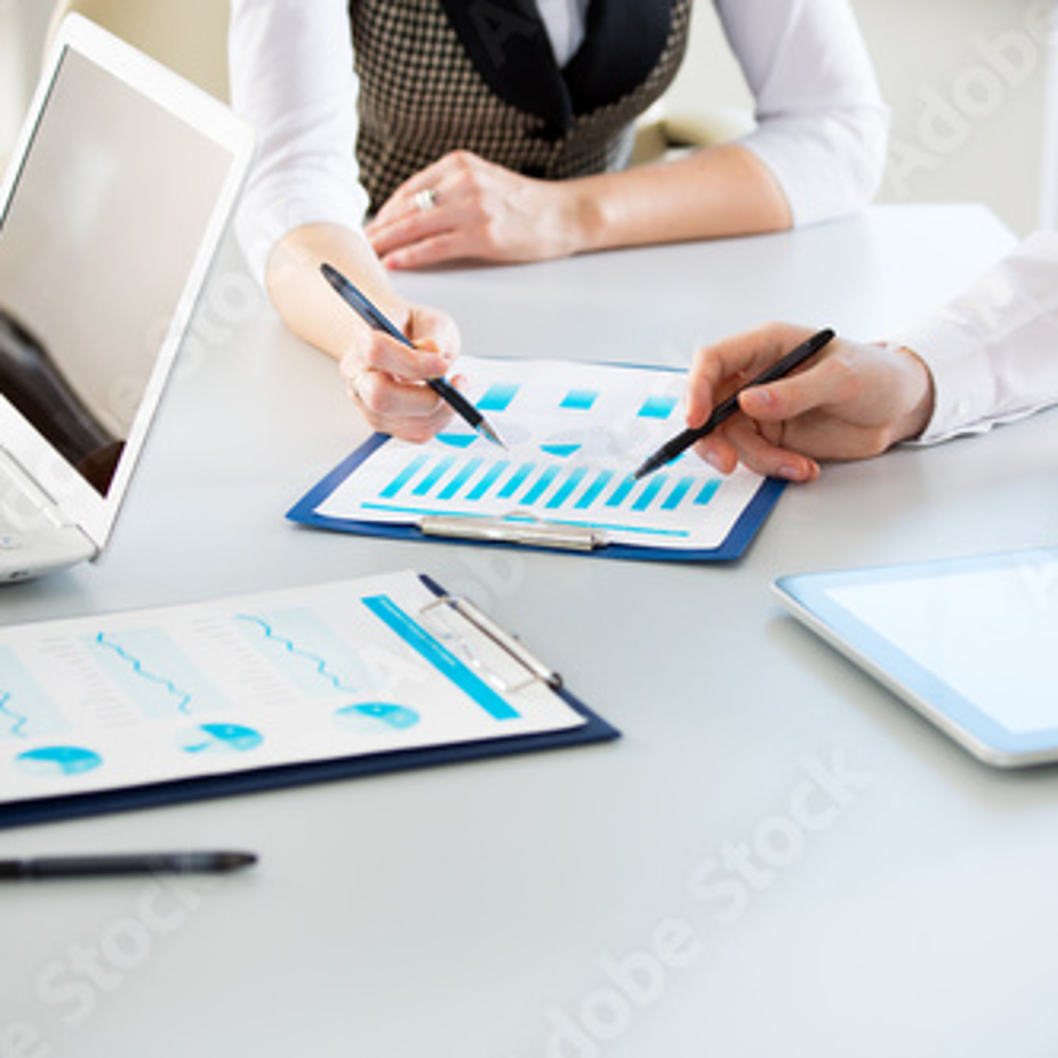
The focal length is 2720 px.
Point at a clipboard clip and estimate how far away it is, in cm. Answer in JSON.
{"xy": [513, 532], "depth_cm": 133.7}
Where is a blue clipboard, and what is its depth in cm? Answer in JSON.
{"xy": [643, 554], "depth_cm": 132.7}
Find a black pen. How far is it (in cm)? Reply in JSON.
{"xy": [90, 865], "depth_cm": 106.7}
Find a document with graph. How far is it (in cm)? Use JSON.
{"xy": [195, 694], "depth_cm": 117.0}
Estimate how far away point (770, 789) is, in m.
1.121
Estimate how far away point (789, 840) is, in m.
1.091
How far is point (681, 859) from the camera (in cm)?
108.0
